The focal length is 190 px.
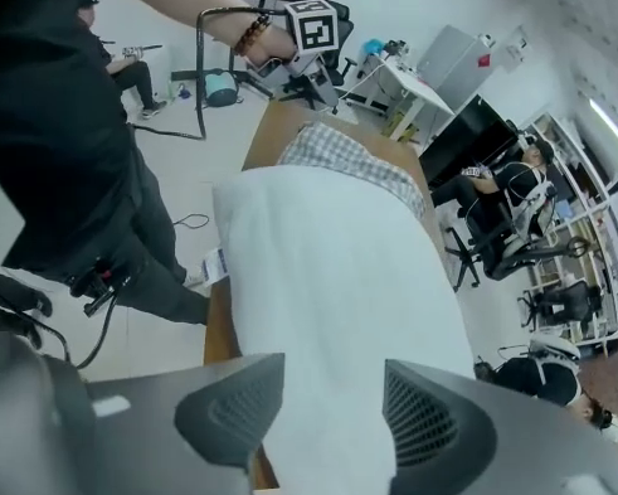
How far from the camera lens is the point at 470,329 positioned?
119.6cm

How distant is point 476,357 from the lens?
3.626 feet

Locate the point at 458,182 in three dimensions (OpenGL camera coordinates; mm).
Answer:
(1162, 547, -1213)

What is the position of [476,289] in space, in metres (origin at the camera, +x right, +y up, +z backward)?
(1.581, -0.377, -1.385)

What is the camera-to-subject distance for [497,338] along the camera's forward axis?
123.3 cm

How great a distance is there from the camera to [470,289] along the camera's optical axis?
1358 millimetres

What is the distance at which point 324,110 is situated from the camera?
1948 millimetres

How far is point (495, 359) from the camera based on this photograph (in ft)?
3.72

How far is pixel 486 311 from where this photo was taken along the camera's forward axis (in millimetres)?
1316

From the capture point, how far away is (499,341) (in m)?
1.22
